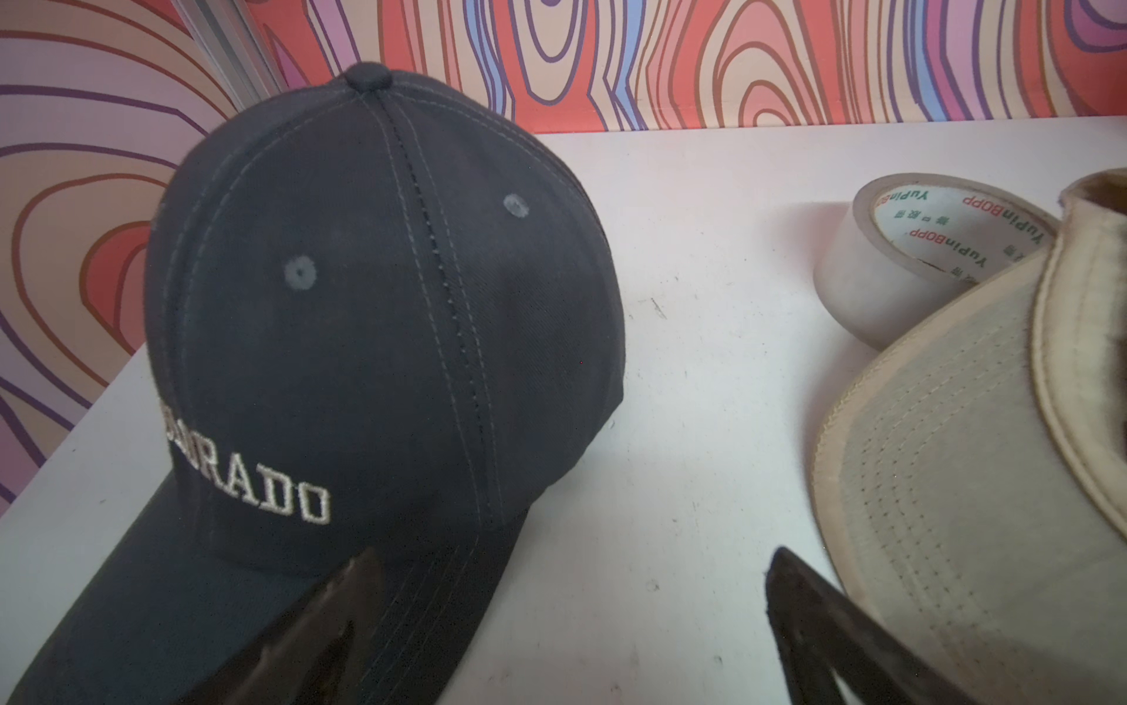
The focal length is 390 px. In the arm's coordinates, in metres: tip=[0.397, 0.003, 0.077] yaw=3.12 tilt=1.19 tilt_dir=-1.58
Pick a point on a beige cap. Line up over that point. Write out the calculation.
Beige cap: pixel (968, 476)
Where the gripper would land: (570, 621)
Gap right in the image ≈ 0.145 m
Gap up in the image ≈ 0.036 m
Image right, in the arm's axes = (cos(yaw), sin(yaw)) = (cos(3.12), sin(3.12)) = (-1.000, 0.022)
Image up, in the arm's axes = (-sin(yaw), cos(yaw)) = (-0.022, -1.000)
Move = gap right × image right + gap up × image up = 0.145 × (-1.000, 0.022) + 0.036 × (-0.022, -1.000) = (-0.146, -0.033) m
Target = tip + move = (0.397, 0.003) + (-0.146, -0.033) = (0.251, -0.030) m
Length of the move = √((-0.146)² + (-0.033)²) = 0.150 m
Lined up already (within 0.02 m)? 0.150 ≥ 0.02, so no
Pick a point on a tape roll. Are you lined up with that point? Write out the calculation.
Tape roll: pixel (929, 233)
Where the gripper would land: (570, 621)
Gap right in the image ≈ 0.218 m
Gap up in the image ≈ 0.179 m
Image right, in the arm's axes = (cos(yaw), sin(yaw)) = (cos(3.12), sin(3.12)) = (-1.000, 0.022)
Image up, in the arm's axes = (-sin(yaw), cos(yaw)) = (-0.022, -1.000)
Move = gap right × image right + gap up × image up = 0.218 × (-1.000, 0.022) + 0.179 × (-0.022, -1.000) = (-0.222, -0.174) m
Target = tip + move = (0.397, 0.003) + (-0.222, -0.174) = (0.175, -0.171) m
Length of the move = √((-0.222)² + (-0.174)²) = 0.282 m
Lined up (within 0.02 m)? 0.282 ≥ 0.02, so no
